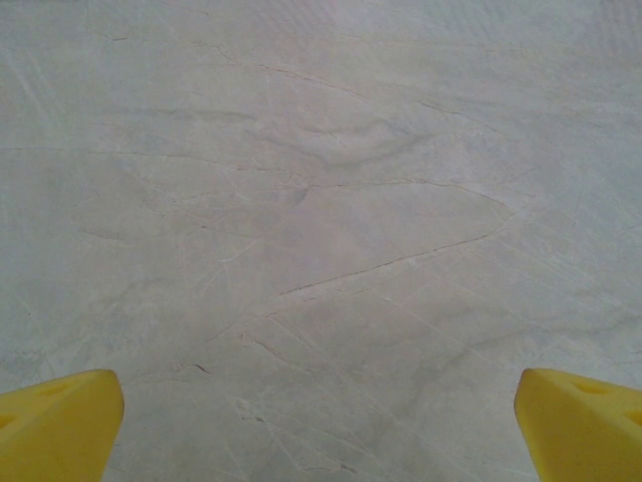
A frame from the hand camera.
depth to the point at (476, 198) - 193 mm
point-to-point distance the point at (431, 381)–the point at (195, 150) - 154 mm
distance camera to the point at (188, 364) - 140 mm
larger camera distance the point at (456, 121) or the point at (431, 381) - the point at (456, 121)
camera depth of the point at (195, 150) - 201 mm
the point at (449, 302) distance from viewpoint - 159 mm
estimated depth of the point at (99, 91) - 223 mm
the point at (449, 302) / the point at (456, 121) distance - 119 mm
